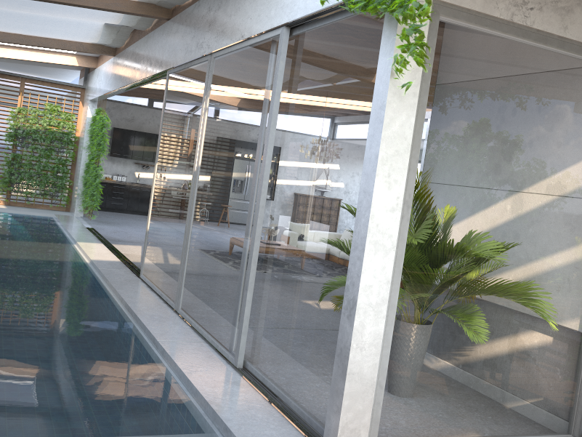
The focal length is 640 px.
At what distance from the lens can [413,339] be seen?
3927 mm

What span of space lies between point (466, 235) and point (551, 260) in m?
0.75

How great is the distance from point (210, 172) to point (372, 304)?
3.02 meters

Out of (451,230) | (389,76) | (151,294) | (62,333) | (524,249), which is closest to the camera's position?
(389,76)

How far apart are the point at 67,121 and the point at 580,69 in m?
13.5

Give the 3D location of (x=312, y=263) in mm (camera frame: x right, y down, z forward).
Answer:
(146, 304, 4378)

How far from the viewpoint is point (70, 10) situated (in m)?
8.89

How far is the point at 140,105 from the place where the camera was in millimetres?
17965

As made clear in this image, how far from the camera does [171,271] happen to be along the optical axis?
7.16 m

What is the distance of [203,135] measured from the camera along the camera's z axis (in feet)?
21.7

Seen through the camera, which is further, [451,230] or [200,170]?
[200,170]

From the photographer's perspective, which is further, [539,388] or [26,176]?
[26,176]

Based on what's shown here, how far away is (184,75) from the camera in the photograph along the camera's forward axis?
754 centimetres

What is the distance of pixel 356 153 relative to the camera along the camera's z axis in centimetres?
401

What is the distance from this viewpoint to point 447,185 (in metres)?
3.91

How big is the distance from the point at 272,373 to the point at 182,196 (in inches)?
114

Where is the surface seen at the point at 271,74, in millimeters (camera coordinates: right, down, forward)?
(-158, -1156, 5146)

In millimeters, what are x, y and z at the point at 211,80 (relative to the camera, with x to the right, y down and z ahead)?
(-813, -1416, 6550)

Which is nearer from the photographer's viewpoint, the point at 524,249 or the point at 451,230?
the point at 451,230

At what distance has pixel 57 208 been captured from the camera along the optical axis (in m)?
15.7

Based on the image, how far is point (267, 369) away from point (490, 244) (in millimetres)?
1876

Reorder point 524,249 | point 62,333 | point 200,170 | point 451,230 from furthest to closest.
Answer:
point 200,170 > point 62,333 > point 524,249 > point 451,230

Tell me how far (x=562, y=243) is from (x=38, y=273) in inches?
246
